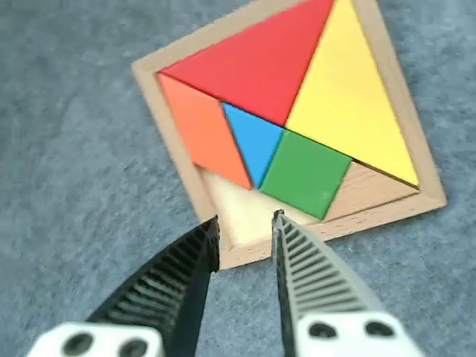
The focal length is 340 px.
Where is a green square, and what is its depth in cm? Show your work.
Pixel: (306, 173)
Endpoints: (271, 159), (338, 190)
Size in pixels = sqrt((338 - 271)^2 + (190 - 159)^2) = 74 px
True size ≈ 3.6 cm
Distance = focal length * true size / size in pixels = 340 * 3.6 / 74 = 16.5 cm
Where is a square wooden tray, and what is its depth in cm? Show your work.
Pixel: (175, 152)
Endpoints: (174, 165), (406, 83)
Size in pixels = sqrt((406 - 174)^2 + (165 - 83)^2) = 246 px
True size ≈ 11.9 cm
Distance = focal length * true size / size in pixels = 340 * 11.9 / 246 = 16.4 cm
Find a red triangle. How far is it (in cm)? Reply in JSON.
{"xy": [256, 60], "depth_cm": 16.2}
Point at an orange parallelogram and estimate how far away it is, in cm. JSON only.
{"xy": [201, 130], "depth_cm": 17.3}
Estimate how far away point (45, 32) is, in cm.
18.8
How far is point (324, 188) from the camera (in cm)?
16.7
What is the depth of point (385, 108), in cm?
15.6
